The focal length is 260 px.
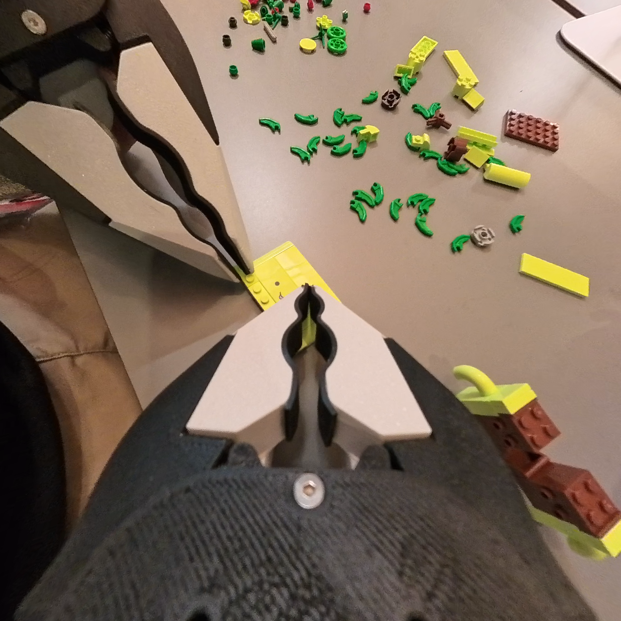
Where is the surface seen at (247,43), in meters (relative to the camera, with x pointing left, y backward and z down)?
(0.058, -0.242, -0.248)

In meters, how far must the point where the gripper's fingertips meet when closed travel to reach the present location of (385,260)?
0.062

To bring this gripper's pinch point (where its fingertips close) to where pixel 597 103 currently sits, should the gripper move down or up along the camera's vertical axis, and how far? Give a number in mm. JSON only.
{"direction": "up", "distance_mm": 195}

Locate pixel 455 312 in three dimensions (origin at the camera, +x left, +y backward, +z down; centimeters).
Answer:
(-9.6, -17.3, 0.1)

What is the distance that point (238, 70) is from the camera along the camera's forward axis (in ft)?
0.740

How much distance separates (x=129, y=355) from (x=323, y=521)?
0.467 feet

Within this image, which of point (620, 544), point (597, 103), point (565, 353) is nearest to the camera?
point (620, 544)

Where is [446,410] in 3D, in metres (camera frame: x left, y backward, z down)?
(-0.036, -0.069, 0.027)

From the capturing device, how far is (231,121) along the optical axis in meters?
0.209

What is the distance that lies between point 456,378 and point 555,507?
66 mm

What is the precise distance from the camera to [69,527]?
0.450 feet

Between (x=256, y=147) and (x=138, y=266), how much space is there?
0.411 ft

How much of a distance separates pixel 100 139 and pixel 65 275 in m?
0.141

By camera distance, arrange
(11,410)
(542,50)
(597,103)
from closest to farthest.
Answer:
(11,410), (597,103), (542,50)

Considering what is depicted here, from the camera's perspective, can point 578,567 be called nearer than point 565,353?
Yes

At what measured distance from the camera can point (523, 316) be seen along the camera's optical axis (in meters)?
0.176

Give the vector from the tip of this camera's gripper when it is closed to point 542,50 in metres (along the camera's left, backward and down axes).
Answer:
(-0.255, -0.134, -0.272)

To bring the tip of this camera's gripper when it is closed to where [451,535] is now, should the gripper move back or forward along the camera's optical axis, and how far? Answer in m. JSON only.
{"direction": "back", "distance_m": 0.108}

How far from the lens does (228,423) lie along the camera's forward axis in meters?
0.066

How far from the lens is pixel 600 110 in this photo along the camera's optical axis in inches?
10.27

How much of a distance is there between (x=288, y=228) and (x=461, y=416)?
15.2 cm

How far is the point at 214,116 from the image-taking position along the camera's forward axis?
0.209 m

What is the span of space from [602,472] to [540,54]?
0.404 m

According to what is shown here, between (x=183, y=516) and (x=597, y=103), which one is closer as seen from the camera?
(x=183, y=516)

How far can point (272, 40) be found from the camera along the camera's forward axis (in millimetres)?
245

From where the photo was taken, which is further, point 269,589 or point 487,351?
point 487,351

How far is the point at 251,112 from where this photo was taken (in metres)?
0.214
